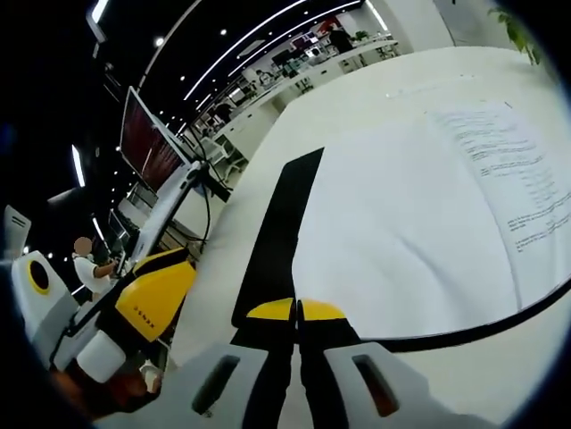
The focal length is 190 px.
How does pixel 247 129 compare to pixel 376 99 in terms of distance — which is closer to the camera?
pixel 376 99

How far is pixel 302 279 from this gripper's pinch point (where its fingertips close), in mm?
63

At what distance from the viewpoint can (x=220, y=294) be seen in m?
0.256

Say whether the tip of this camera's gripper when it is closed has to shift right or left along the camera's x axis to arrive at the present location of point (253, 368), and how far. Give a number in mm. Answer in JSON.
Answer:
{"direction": "left", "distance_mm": 16}

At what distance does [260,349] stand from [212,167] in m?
3.350

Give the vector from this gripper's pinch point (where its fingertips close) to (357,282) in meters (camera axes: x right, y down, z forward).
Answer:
(0.051, -0.008, 0.023)

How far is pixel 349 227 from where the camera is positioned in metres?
0.191

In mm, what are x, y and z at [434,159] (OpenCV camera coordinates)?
(160, -68, 162)

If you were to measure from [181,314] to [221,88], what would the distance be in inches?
241.75

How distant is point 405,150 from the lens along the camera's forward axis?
0.654 feet

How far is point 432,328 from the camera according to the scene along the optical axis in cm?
8.6

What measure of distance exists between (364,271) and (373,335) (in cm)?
5.7

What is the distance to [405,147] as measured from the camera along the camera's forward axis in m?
0.203

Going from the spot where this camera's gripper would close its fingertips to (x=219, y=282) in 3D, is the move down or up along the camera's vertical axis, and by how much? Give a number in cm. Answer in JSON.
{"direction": "down", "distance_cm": 4.1}

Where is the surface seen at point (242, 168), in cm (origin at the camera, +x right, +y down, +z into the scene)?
(-82.9, -83.6, 294.0)

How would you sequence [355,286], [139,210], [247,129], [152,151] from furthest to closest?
[139,210]
[247,129]
[152,151]
[355,286]

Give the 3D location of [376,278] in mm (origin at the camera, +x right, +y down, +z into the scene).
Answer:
(69, 49, 140)

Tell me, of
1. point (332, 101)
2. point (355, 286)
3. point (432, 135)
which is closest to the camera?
point (355, 286)

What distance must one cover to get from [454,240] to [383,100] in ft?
1.205

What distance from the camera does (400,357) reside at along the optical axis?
0.301ft

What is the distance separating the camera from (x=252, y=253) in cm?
27.0

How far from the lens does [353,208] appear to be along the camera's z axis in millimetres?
203

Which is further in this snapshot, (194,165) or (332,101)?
(332,101)

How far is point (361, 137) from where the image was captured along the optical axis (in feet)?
0.921

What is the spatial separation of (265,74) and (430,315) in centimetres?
627.5

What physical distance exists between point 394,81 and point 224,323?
66.2 cm

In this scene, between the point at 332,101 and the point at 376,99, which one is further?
the point at 332,101
